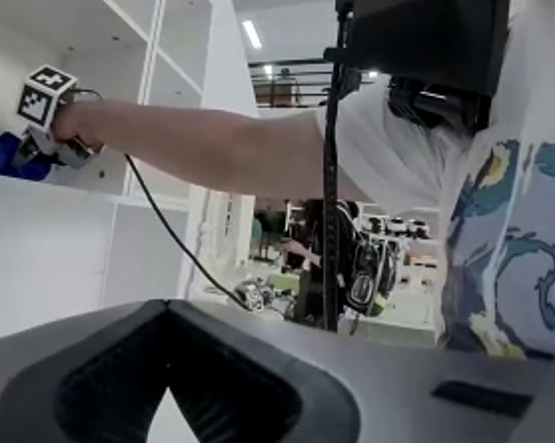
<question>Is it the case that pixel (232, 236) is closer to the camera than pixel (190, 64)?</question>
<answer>No</answer>
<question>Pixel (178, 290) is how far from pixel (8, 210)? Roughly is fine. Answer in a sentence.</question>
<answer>As the crow flies, pixel (8, 210) to pixel (178, 290) is 0.47 m.</answer>
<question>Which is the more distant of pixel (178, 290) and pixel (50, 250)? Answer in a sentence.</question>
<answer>Out of pixel (178, 290) and pixel (50, 250), the one further from the camera is pixel (178, 290).</answer>
